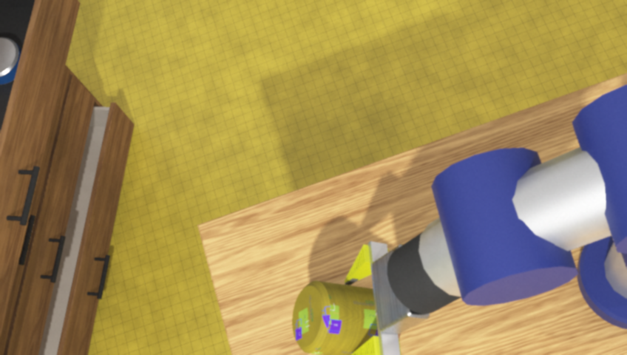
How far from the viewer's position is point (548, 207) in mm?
663

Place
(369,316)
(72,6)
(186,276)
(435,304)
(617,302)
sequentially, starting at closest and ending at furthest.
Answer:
1. (435,304)
2. (369,316)
3. (617,302)
4. (72,6)
5. (186,276)

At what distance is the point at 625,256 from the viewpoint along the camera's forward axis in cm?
81.8

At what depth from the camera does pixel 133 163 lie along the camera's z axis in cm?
211.1

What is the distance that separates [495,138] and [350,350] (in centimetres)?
36.5

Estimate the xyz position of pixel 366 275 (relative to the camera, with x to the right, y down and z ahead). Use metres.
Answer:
(0.057, 0.106, 0.912)

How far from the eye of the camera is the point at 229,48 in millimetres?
2188

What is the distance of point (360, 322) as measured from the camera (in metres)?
0.881

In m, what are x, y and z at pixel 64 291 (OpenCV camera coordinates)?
(-0.592, 0.272, 2.001)

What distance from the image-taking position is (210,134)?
2.105m

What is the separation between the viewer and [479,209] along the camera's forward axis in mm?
689

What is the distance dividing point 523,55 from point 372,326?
4.321 ft

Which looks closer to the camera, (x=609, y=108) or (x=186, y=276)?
(x=609, y=108)

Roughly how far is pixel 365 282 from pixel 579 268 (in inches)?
10.06

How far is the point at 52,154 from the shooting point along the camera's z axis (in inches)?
72.33

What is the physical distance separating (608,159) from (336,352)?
0.378 metres

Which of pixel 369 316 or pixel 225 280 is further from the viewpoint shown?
pixel 225 280
